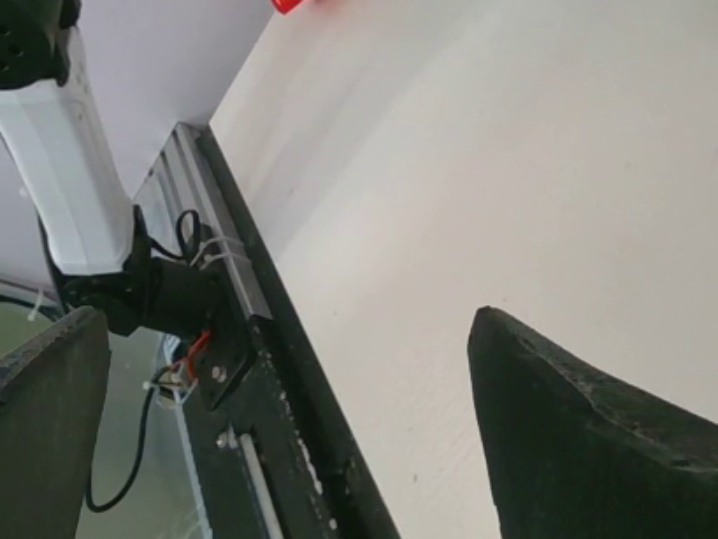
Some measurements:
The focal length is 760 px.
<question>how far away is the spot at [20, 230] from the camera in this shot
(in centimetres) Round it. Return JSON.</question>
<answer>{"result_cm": 91}</answer>
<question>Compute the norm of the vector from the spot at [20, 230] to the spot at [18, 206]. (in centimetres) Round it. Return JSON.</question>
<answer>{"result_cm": 4}</answer>
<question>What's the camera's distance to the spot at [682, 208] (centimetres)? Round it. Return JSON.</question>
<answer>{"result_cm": 36}</answer>
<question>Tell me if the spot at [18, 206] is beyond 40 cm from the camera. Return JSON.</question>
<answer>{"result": true}</answer>
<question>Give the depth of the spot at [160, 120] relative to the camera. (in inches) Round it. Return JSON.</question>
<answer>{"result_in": 35}</answer>
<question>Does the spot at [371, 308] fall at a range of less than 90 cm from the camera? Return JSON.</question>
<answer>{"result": true}</answer>
